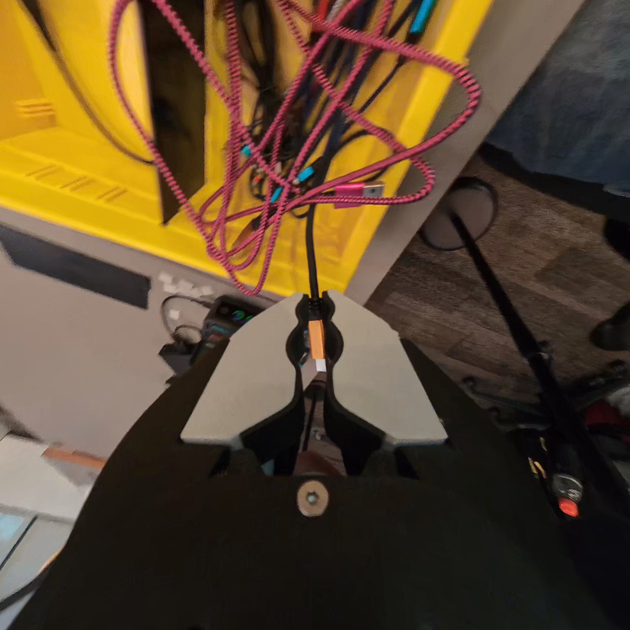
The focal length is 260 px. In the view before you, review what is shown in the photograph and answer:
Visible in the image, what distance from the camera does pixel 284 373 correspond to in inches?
3.15

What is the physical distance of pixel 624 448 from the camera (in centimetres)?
103.5

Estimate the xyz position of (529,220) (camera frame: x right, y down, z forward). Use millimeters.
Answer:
(715, -315, 880)

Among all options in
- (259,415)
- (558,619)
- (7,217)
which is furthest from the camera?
(7,217)

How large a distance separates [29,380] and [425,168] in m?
0.933

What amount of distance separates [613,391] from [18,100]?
1944mm

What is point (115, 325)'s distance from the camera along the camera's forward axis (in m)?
0.440

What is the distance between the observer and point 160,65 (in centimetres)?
13.9

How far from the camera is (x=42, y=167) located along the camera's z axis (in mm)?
192

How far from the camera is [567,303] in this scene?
108.1cm

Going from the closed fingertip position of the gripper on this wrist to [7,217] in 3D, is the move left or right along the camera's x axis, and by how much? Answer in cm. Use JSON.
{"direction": "left", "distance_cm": 36.3}

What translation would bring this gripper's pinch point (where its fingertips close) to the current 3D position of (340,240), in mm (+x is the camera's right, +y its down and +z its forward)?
(23, -57, 98)

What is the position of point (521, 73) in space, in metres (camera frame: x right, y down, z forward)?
(0.132, -0.155, 0.169)

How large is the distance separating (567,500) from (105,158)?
4.517 feet

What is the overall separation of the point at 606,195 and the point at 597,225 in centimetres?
78.6

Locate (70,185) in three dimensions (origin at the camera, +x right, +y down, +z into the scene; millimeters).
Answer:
(-174, -91, 187)

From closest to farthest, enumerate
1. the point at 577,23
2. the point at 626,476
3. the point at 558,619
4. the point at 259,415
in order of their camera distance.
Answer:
the point at 558,619 < the point at 259,415 < the point at 577,23 < the point at 626,476

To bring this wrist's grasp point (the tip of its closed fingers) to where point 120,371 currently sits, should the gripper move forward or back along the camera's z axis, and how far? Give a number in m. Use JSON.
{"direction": "forward", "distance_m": 0.408}

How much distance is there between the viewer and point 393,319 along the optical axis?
1.276 metres

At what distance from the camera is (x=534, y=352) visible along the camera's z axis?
0.469 meters

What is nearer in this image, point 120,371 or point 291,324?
point 291,324

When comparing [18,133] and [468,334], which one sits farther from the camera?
[468,334]

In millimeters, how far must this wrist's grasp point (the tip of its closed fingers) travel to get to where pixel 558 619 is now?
123

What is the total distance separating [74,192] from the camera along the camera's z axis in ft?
0.610

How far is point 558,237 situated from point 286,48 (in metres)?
1.128

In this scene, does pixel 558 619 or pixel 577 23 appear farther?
pixel 577 23

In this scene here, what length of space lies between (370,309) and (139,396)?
0.947m
